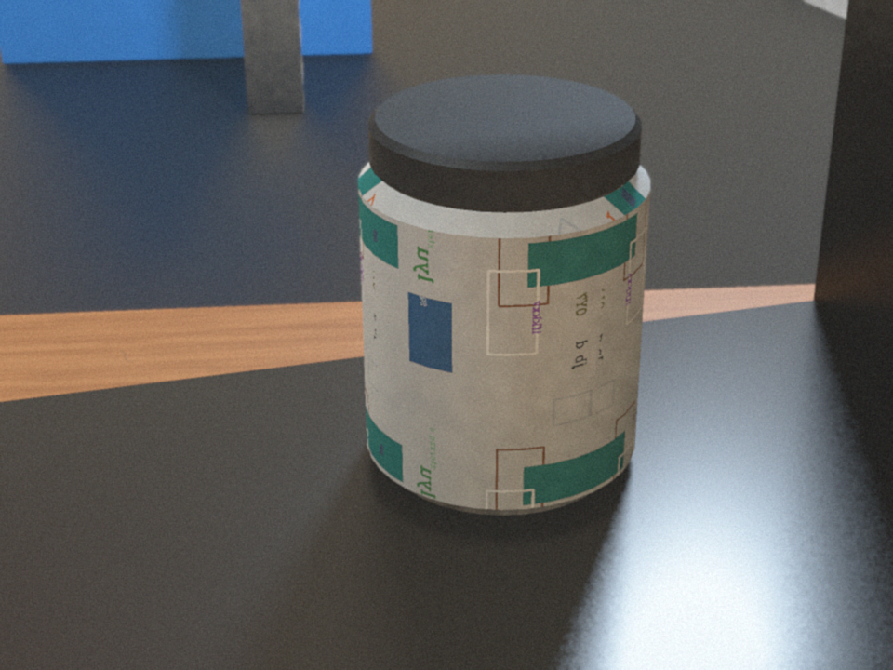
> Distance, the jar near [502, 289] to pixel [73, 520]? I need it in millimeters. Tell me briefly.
The distance of the jar near [502, 289] from pixel [73, 520] is about 151 millimetres.
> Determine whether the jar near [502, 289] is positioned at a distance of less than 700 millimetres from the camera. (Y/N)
Y
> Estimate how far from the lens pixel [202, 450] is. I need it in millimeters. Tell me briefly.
In this image, the depth of pixel [202, 450] is roughly 500 millimetres.
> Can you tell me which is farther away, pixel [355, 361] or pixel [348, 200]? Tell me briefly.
Ranking pixel [355, 361] and pixel [348, 200] by depth, the farther comes out as pixel [348, 200].
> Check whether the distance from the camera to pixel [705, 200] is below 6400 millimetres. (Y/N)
Y
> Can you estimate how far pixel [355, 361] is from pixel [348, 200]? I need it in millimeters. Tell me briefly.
The actual distance between pixel [348, 200] and pixel [355, 361] is close to 2177 millimetres.
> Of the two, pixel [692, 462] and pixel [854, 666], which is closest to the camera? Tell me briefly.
For pixel [692, 462] versus pixel [854, 666], closer to the camera is pixel [854, 666].
